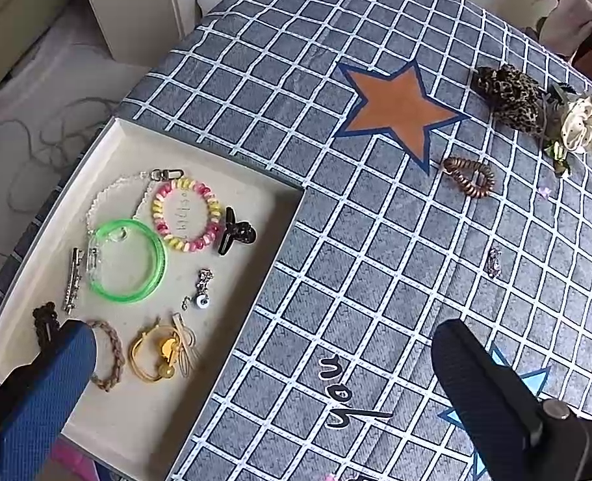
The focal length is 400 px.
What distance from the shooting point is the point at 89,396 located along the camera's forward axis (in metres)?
0.310

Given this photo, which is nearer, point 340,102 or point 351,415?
point 351,415

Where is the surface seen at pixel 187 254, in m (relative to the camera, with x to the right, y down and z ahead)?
(-0.098, 0.013, 0.354)

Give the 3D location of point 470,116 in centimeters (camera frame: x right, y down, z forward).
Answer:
(21.0, -14.3, 42.7)

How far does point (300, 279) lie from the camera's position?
0.360 m

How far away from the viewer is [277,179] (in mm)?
353

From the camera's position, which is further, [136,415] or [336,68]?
[336,68]

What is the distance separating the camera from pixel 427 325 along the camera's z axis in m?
0.354

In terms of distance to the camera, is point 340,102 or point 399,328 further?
point 340,102

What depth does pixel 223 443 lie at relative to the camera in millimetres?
312

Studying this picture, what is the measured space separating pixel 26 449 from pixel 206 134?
37.0 centimetres

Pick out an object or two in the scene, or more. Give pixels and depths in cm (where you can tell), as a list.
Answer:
- brown coil tie (466,174)
- leopard scrunchie (514,93): 40.8 cm
- tabletop (403,260): 37.2 cm

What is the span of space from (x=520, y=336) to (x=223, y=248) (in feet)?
1.017

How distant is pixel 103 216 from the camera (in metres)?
0.360

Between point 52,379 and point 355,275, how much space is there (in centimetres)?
30.3

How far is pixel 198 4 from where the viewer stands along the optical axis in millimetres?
965

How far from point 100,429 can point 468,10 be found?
2.315 feet

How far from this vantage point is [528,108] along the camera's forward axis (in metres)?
0.397
